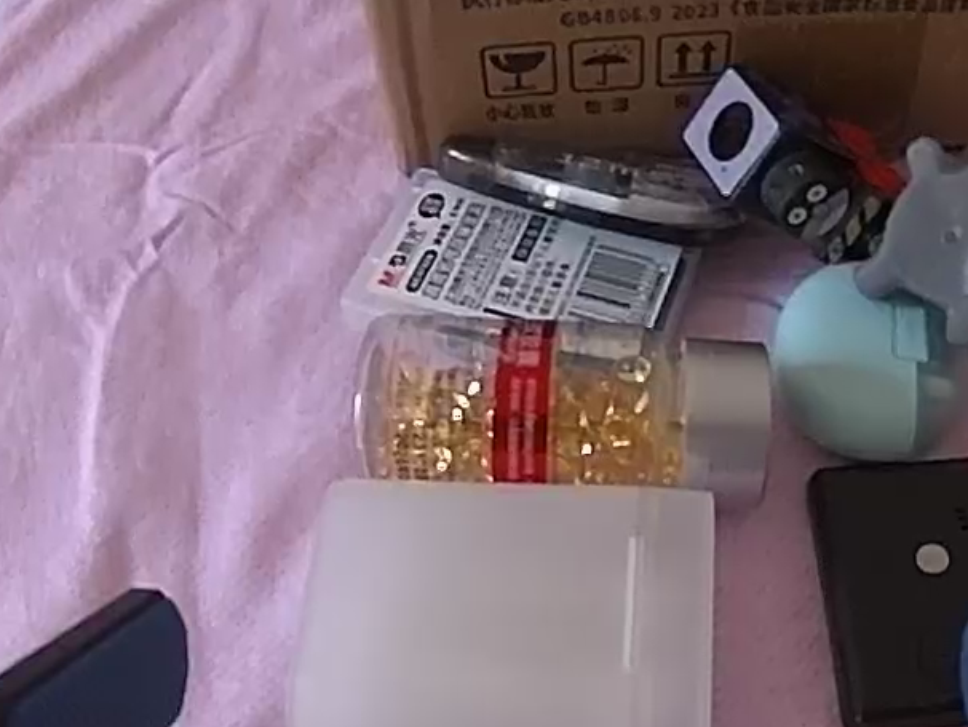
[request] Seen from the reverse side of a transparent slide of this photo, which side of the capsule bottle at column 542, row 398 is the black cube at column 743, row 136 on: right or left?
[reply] Left.
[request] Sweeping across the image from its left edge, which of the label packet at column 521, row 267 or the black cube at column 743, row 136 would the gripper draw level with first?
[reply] The label packet.
